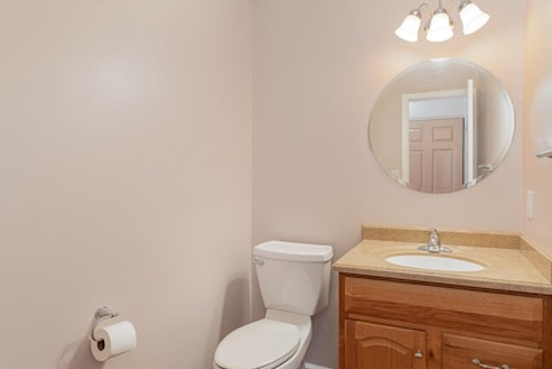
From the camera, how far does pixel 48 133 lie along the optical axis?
116cm

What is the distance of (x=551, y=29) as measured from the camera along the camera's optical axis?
109cm

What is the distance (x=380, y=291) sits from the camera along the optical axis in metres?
1.31

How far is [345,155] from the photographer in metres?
1.92

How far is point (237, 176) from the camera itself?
6.86 feet

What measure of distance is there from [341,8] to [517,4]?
93 centimetres

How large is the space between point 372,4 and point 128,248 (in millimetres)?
1823

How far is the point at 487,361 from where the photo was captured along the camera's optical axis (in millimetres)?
1115

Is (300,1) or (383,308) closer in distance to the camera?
(383,308)

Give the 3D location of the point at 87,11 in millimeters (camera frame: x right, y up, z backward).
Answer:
(-676, 636, -1269)

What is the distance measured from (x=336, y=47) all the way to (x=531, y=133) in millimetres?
1162

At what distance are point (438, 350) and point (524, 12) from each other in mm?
1656

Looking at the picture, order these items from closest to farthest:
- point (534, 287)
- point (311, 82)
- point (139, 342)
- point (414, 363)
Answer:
point (534, 287) < point (414, 363) < point (139, 342) < point (311, 82)

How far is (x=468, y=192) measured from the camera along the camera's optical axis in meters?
1.63

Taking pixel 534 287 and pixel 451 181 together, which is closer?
pixel 534 287

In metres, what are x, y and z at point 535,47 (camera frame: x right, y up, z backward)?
(1.15, 0.60, -1.29)

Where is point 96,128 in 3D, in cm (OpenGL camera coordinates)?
(-67, 21, -131)

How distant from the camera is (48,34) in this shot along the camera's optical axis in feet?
3.79

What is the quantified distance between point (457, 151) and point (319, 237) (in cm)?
95

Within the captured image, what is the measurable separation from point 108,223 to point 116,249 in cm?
11

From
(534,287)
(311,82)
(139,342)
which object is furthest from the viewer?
(311,82)

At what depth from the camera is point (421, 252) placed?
158cm

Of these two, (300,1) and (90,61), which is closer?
(90,61)
